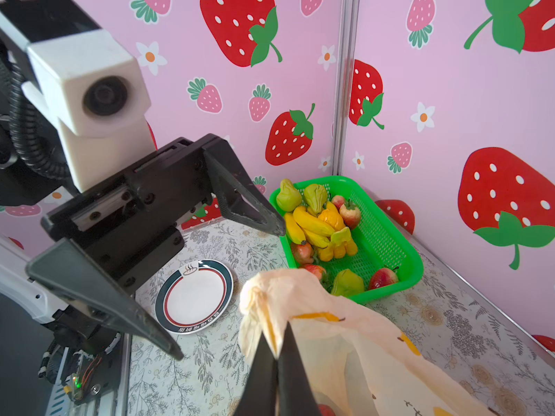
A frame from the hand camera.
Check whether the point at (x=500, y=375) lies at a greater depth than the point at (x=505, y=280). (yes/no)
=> No.
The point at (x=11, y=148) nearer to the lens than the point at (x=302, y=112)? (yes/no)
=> Yes.
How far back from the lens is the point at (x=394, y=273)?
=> 50.1 cm.
